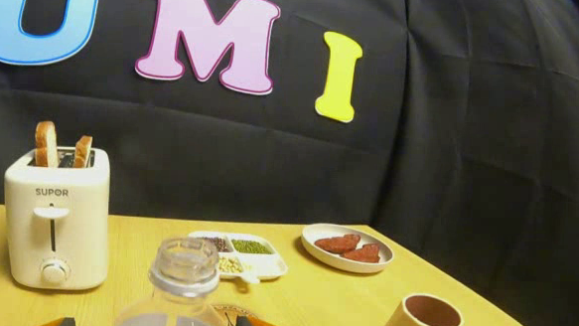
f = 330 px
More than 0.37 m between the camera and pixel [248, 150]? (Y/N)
Y
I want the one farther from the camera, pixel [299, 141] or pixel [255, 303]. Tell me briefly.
Between pixel [255, 303] and pixel [299, 141], the one that lies farther from the camera is pixel [299, 141].
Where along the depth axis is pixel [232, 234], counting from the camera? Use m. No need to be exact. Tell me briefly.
The range from the camera to pixel [232, 234] is 0.60 m.
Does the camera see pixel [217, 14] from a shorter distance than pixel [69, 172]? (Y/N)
N
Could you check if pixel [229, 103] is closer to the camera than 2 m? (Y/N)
Y
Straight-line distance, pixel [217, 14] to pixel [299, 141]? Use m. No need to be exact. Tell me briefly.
In the real scene, pixel [217, 14] and pixel [299, 141] are separated by 0.44 m, point to point.
